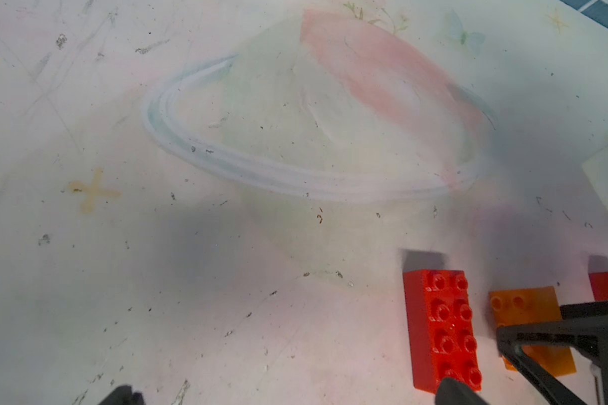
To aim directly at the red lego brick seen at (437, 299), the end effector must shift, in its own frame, down.
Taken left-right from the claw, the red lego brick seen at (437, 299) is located 8.7 centimeters to the right.
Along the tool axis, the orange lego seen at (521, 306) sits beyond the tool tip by 10.1 centimeters.
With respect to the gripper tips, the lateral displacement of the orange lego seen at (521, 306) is 15.0 centimeters to the right.
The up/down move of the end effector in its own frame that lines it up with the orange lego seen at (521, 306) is 6.8 centimeters down.
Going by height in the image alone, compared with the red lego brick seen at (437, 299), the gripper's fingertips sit lower.
